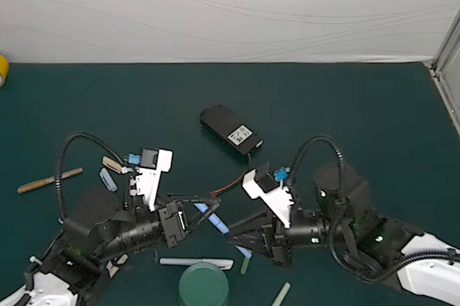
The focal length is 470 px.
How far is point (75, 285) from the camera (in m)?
0.607
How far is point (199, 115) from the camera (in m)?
1.123
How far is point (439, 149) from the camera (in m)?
1.084
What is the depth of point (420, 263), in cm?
56.8
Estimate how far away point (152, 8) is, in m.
1.133
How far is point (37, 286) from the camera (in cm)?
58.1
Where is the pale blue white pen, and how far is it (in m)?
(226, 264), 0.891 m
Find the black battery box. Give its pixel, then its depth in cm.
(219, 121), 110.4 cm
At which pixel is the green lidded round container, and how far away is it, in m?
(204, 288), 0.765 m
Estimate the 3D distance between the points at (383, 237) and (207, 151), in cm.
51.9
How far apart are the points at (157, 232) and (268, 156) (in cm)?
44.9
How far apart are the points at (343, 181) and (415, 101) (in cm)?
66.2
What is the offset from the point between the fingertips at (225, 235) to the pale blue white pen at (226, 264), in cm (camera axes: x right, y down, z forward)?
0.9, 9.2, 14.0
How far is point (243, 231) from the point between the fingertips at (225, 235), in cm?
4.2
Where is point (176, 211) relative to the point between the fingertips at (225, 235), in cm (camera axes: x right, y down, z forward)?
-7.5, -5.1, -5.8
